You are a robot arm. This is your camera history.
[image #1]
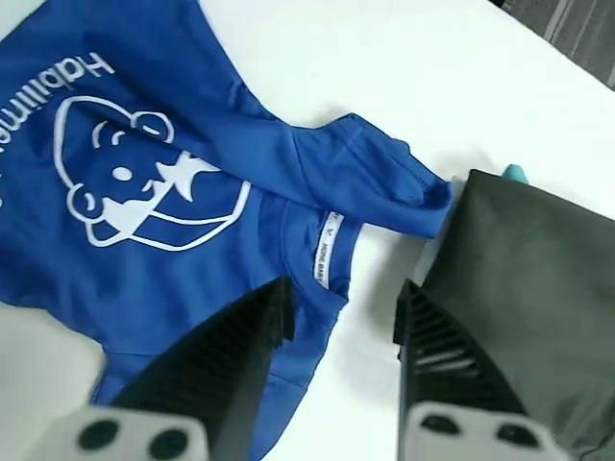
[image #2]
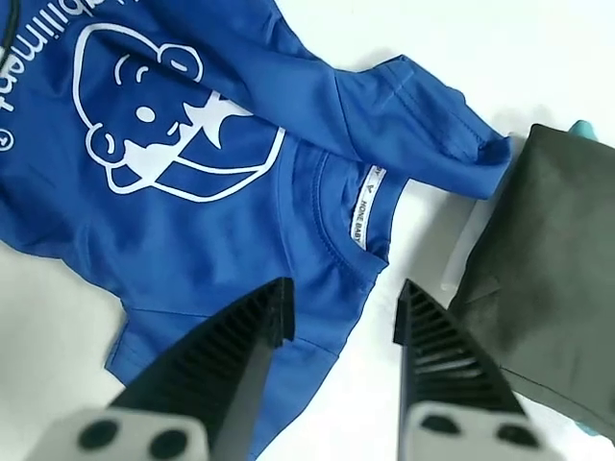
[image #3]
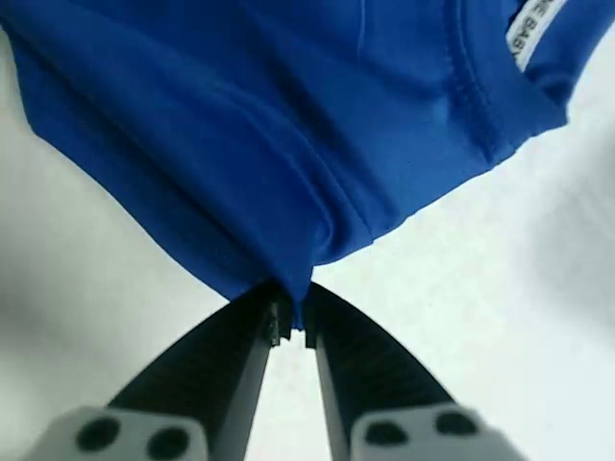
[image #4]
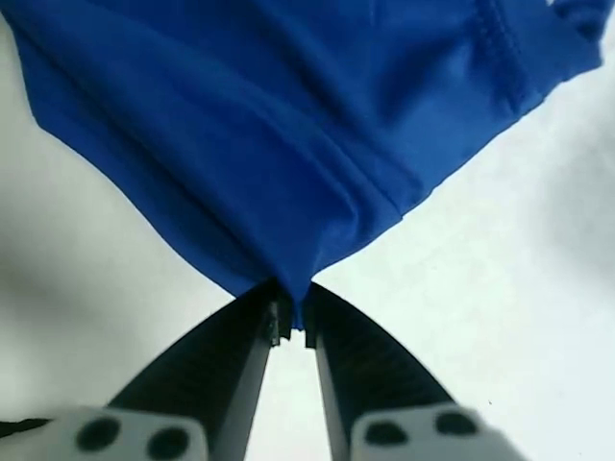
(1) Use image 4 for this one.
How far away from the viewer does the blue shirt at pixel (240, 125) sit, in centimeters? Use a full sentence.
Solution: The blue shirt at pixel (240, 125) has a depth from the camera of 13.7cm.
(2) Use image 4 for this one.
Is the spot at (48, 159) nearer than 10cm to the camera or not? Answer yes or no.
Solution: No.
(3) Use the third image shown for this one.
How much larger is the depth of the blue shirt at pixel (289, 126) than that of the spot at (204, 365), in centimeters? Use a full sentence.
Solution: Behind the spot at (204, 365), at a greater camera distance, sits the blue shirt at pixel (289, 126), by 4.4cm.
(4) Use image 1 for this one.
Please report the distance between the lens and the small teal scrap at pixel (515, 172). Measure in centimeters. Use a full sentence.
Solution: The small teal scrap at pixel (515, 172) is at a depth of 30.7cm.
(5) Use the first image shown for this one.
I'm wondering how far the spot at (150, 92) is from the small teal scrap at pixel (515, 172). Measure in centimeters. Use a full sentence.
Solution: The spot at (150, 92) lies at a distance from the small teal scrap at pixel (515, 172) of about 25.8cm.
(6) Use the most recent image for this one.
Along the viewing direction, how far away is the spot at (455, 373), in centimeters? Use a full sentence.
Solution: The picture puts the spot at (455, 373) at a depth of 17.4cm.
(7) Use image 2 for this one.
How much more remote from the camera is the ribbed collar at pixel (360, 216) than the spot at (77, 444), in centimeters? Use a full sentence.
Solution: Seen from the camera, the ribbed collar at pixel (360, 216) lies further off than the spot at (77, 444) by about 21.4cm.
